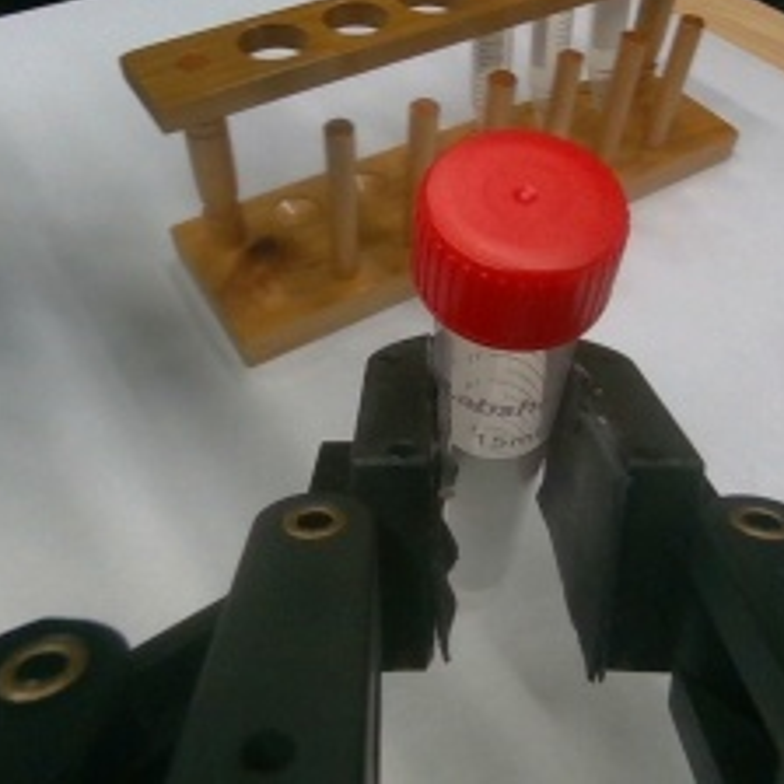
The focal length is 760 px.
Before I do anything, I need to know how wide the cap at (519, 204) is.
About 1.7 cm.
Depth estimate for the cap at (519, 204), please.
About 6.1 cm.
